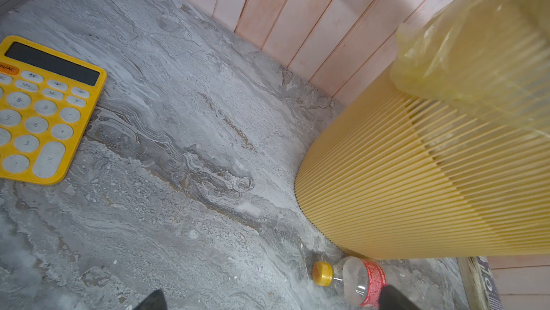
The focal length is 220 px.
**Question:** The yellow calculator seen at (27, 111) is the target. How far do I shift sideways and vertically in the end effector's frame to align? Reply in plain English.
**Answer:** The sideways and vertical offset from the gripper's axis to the yellow calculator seen at (27, 111) is 24 cm to the left and 5 cm up.

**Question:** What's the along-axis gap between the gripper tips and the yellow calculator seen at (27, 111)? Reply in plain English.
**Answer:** The remaining forward travel before the fingers are even with the yellow calculator seen at (27, 111) is 16 cm.

